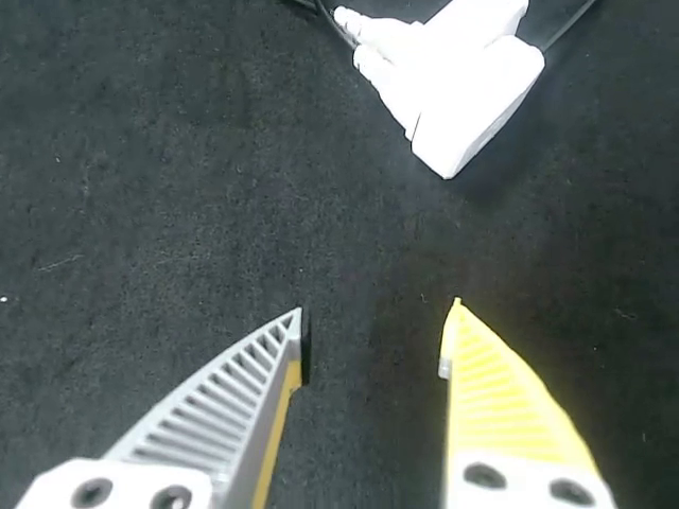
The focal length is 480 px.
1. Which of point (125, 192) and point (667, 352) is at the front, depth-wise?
That would be point (667, 352).
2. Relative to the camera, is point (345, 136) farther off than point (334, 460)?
yes
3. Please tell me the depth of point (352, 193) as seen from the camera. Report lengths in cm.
I'd say 18.9 cm.
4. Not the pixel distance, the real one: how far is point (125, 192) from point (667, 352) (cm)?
The distance is about 21.0 cm.
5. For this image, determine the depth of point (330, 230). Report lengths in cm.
It's 18.6 cm away.
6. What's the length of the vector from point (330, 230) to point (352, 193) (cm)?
They're about 1.7 cm apart.
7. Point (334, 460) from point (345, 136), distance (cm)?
I'd say 12.2 cm.
